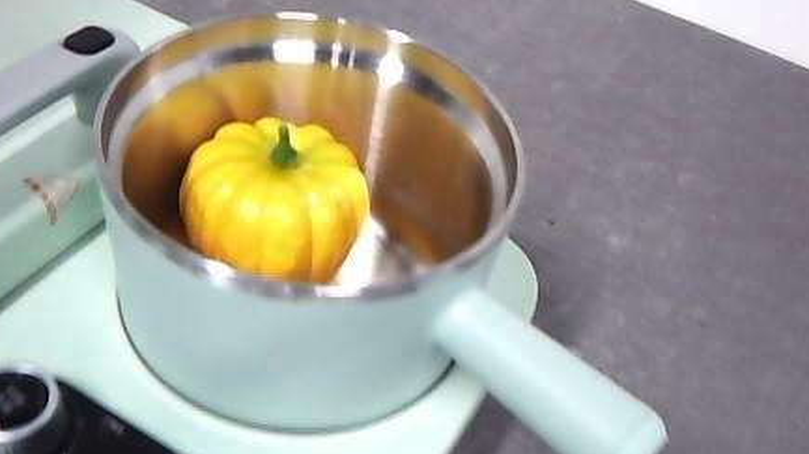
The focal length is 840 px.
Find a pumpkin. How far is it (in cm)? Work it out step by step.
Location: (277, 200)
Endpoints: (182, 183), (368, 214)
Apparent span = sqrt((368 - 182)^2 + (214 - 183)^2) = 189 px
Actual span ≈ 7.9 cm
Depth = focal length * actual span / apparent span = 840 * 7.9 / 189 = 35.1 cm
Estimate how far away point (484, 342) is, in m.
0.291
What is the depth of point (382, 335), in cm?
28.7
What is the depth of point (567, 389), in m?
0.277
